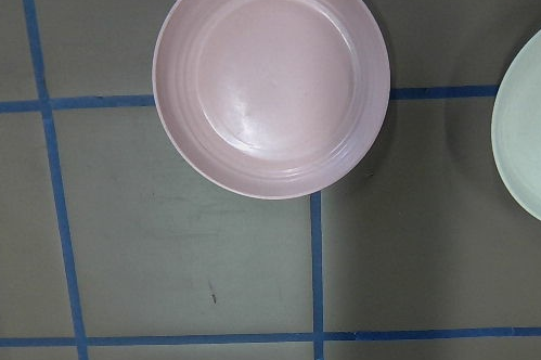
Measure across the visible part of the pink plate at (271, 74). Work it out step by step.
Physical size ≈ 20.4 cm
Edge pixels: (153, 77), (388, 77)
Size in the image = 388 - 153 = 235 px
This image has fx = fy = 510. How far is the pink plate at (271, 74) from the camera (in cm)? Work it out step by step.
Distance = focal length * physical size / size in the image = 510 * 20.4 / 235 = 44.3 cm
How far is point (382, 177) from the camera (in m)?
0.482
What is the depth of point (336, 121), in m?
0.466
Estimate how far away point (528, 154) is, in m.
0.461
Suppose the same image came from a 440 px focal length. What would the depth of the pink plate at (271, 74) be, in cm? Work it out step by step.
Distance = focal length * physical size / size in the image = 440 * 20.4 / 235 = 38.2 cm
